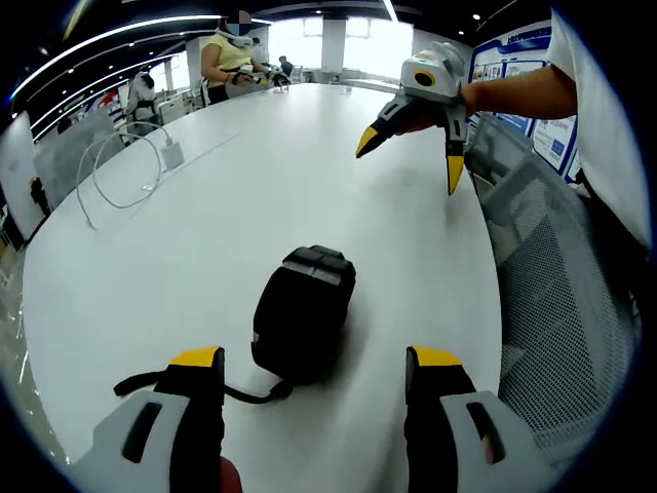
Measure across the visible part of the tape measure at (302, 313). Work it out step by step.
Real size: about 4.4 cm
Endpoints: (260, 299), (342, 326)
Size in pixels = sqrt((342 - 260)^2 + (326 - 299)^2) = 86 px
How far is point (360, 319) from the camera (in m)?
0.184
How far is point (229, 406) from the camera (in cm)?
12.5
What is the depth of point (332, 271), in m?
0.113
